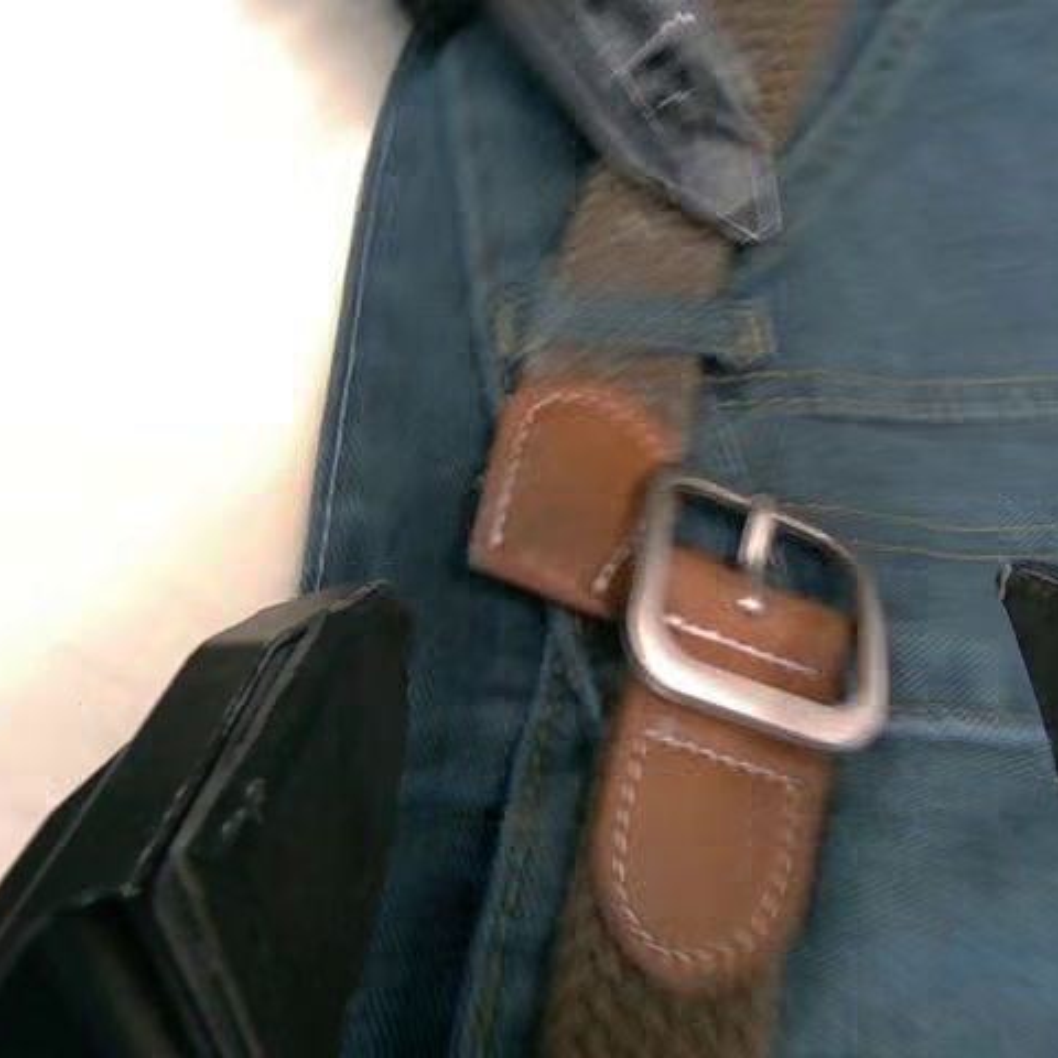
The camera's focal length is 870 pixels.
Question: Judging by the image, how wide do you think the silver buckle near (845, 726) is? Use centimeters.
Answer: 3.8 centimeters

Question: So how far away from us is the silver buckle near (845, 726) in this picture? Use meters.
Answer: 0.118 meters

